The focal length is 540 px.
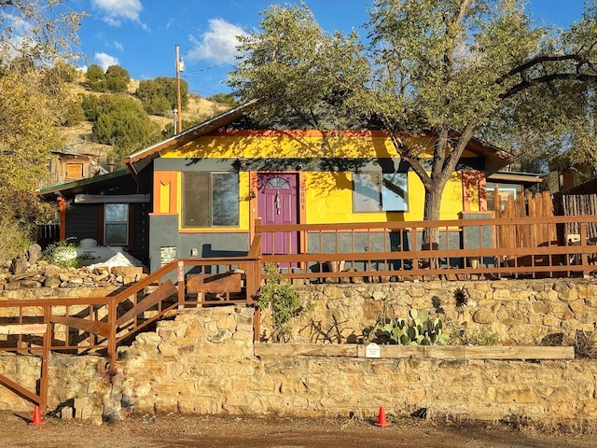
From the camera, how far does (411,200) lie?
13508mm

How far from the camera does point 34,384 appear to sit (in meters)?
7.79

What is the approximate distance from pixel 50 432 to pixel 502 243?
8963mm

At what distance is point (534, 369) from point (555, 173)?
2832 cm

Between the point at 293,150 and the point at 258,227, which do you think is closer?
the point at 258,227

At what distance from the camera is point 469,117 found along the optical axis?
1111cm

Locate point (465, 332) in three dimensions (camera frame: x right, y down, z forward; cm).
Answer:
(275, 179, 886)

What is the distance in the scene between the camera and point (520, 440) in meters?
6.82

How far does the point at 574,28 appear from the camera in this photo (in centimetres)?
1202

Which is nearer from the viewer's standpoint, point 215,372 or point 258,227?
point 215,372

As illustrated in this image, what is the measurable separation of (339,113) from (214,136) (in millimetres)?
3144

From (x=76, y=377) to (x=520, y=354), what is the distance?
20.6 ft

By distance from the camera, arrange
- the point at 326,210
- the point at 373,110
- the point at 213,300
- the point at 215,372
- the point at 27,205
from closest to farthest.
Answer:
the point at 215,372, the point at 213,300, the point at 373,110, the point at 326,210, the point at 27,205

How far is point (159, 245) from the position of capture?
12.7 m

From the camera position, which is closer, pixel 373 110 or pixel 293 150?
pixel 373 110

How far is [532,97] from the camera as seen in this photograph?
13.7 metres

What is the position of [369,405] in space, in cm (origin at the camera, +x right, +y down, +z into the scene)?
(101, 257, 760)

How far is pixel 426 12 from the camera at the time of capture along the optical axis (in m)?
11.8

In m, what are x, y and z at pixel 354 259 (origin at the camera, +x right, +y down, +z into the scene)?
(0.96, 0.61, 9.30)

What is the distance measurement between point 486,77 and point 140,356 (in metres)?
8.72

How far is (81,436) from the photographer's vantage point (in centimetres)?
673

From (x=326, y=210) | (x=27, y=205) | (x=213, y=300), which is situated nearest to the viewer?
(x=213, y=300)

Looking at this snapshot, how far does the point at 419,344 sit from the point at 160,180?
7.79m
